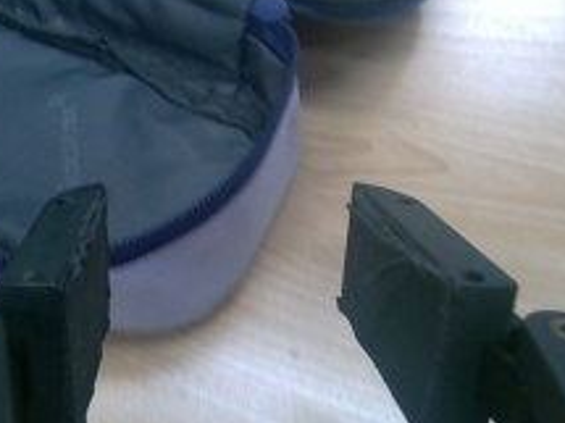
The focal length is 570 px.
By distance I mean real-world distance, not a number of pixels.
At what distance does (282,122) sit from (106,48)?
0.10 metres

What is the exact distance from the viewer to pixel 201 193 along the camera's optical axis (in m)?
0.19

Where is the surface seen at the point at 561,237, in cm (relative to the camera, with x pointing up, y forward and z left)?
(-0.8, 19.1, -8.3)

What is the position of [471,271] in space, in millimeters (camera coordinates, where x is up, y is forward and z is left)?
(-8, 80, -24)

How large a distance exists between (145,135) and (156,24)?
45mm

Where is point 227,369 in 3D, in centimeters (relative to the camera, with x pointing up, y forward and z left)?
(-4.5, 16.4, 1.6)

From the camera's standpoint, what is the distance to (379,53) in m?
0.24

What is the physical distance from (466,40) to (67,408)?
8.57 inches

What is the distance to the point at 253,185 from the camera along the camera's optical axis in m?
0.16

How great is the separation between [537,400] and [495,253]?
12.3cm

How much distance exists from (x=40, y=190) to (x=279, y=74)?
90 mm

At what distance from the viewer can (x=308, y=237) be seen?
0.19 m

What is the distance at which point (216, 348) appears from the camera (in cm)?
16.8

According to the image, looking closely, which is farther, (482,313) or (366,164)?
(366,164)

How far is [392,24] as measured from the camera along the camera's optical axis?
24.7 cm

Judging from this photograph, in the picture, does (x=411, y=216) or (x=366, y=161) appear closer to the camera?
(x=411, y=216)

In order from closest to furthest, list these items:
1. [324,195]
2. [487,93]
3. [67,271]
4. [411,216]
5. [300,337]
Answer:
[67,271] → [411,216] → [300,337] → [324,195] → [487,93]

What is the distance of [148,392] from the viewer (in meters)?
0.16

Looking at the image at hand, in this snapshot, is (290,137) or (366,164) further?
(366,164)

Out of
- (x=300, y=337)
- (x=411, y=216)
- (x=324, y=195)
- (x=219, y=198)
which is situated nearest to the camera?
(x=411, y=216)

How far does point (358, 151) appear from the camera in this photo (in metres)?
0.21

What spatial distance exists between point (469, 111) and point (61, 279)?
0.18 meters

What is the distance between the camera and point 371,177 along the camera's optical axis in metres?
0.20
